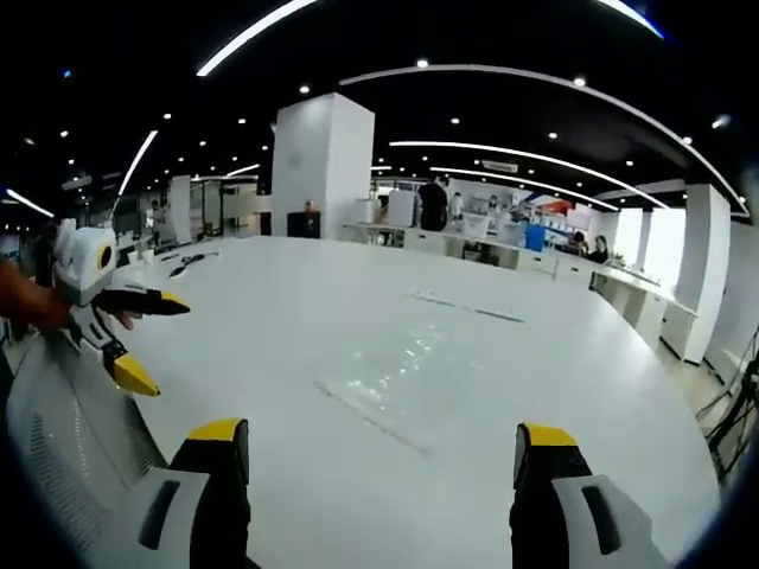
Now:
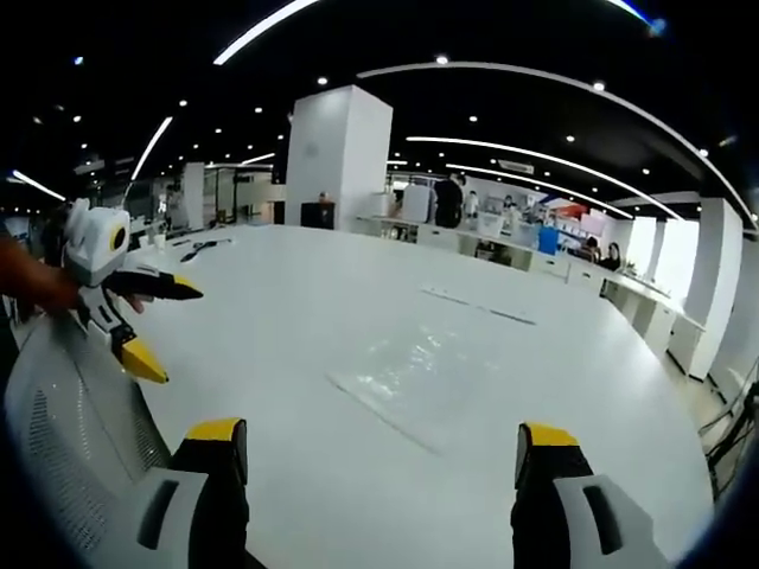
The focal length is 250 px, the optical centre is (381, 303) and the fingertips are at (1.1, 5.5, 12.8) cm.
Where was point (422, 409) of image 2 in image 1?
[411, 411]
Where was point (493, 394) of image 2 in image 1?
[484, 393]
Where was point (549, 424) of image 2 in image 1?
[547, 424]
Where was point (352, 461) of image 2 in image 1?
[344, 464]
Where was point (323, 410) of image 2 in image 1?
[313, 416]
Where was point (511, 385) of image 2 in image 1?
[501, 384]
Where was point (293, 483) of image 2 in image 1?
[288, 486]
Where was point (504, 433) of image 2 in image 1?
[496, 432]
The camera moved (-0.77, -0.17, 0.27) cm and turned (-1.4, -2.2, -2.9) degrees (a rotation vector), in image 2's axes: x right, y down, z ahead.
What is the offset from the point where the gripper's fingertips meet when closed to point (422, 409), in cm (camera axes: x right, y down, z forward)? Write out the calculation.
In image 1: (411, 411)
Lens distortion: small
Corrected for the turn = (411, 411) rotated by (1.4, 2.2, 2.9) degrees = (415, 406)
Parallax in x = 415 - 422 = -7 px, too small to triangulate
Estimated depth ~ 25.9 cm
Right of the camera ~ 4.6 cm
Down from the camera ~ 11.9 cm
From the fingertips = (right, down, depth) - fingertips = (4.6, 11.9, 25.9) - (1.1, 5.5, 12.8) = (3.5, 6.4, 13.1) cm
Would closing now pinch that exact spot? no
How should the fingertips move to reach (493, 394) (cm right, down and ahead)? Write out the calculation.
In image 1: (484, 393)
Lens distortion: too large to triangulate
Estimated depth ~ 28.7 cm
Right of the camera ~ 14.7 cm
Down from the camera ~ 11.8 cm
From the fingertips = (right, down, depth) - fingertips = (14.7, 11.8, 28.7) - (1.1, 5.5, 12.8) = (13.6, 6.3, 15.9) cm
Would closing now pinch that exact spot? no
